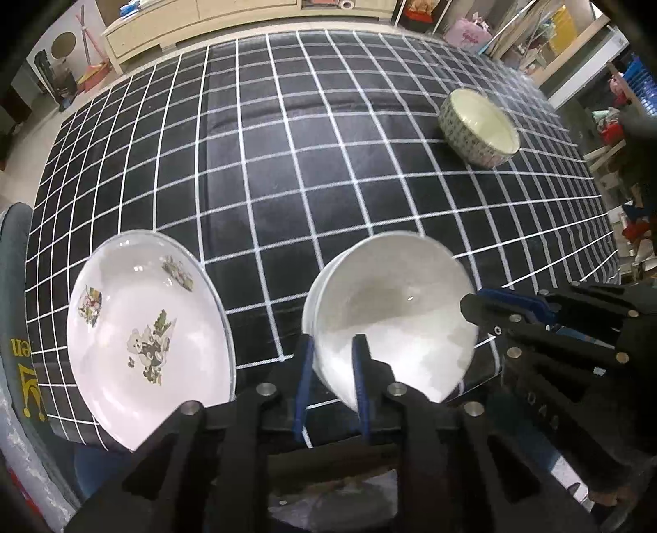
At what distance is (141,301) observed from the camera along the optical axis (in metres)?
0.16

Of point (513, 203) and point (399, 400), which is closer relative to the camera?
point (399, 400)

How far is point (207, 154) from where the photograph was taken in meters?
0.20

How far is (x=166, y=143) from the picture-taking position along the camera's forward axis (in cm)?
19.5

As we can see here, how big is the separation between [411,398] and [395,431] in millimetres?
13

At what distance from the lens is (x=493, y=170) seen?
0.804ft

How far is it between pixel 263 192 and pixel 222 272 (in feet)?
0.24

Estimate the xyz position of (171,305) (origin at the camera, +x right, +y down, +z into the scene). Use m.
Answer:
(-0.127, 0.023, 0.170)

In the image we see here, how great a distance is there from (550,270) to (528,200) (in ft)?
0.31

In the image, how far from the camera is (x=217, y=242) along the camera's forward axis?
18.6 centimetres

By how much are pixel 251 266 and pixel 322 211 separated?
0.238ft

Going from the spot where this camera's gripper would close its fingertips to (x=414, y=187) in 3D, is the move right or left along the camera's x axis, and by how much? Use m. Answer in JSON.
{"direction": "right", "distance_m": 0.078}

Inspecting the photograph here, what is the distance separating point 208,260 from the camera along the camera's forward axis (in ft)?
0.60

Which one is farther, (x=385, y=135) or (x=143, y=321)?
(x=385, y=135)

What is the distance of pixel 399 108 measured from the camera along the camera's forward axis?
0.24 m

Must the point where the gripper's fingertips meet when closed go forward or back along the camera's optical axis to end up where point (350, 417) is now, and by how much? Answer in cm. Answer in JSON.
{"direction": "forward", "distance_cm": 4.7}

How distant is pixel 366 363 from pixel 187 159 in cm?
23.4

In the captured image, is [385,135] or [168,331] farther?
[385,135]

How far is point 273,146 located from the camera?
0.21 meters

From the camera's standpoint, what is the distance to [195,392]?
161 millimetres

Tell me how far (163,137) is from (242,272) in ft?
0.61

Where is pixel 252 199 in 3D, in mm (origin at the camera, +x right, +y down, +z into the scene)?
(-66, -64, 196)

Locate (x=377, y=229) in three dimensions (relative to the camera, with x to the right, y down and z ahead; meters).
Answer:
(0.038, -0.039, 0.207)

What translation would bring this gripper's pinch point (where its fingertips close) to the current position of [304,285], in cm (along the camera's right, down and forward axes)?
(-2.0, -2.7, 5.8)

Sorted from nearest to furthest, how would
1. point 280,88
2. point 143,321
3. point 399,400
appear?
point 399,400 → point 143,321 → point 280,88

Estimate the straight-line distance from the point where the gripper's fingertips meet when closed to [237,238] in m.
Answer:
0.11

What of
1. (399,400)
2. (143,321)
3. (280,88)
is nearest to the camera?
(399,400)
